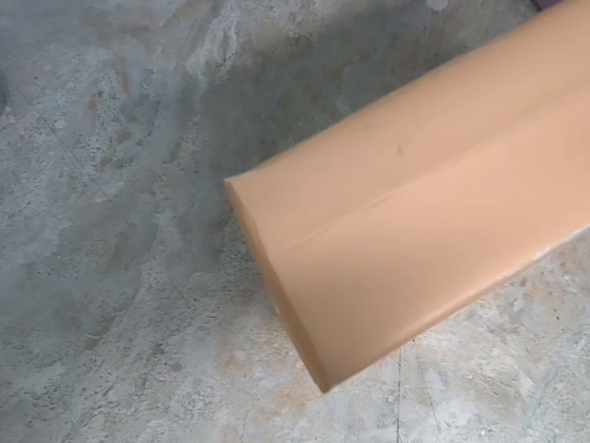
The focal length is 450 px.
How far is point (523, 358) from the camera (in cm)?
25.3
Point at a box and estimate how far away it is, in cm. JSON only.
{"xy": [424, 199], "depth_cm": 12.5}
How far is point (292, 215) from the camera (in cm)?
12.3
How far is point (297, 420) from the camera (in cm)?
24.1
